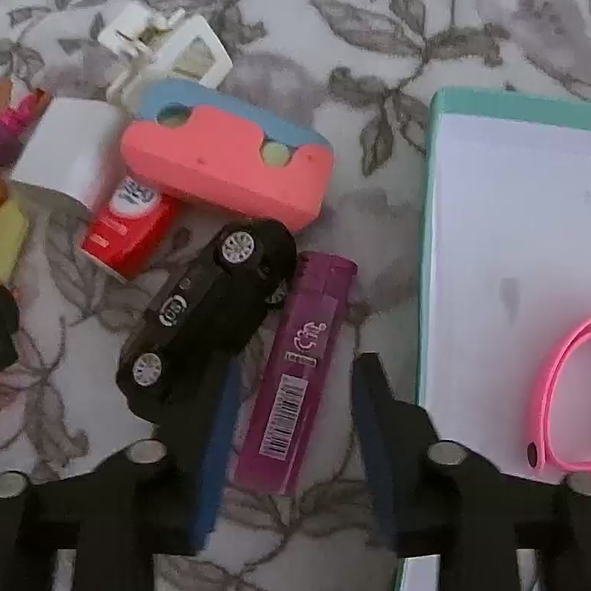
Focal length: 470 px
To grasp the purple lighter, the gripper must open about 0.02 metres.
From where the picture was taken, the black toy car is about 0.13 metres away.
From the viewpoint of this photo, the purple lighter is 0.14 metres away.
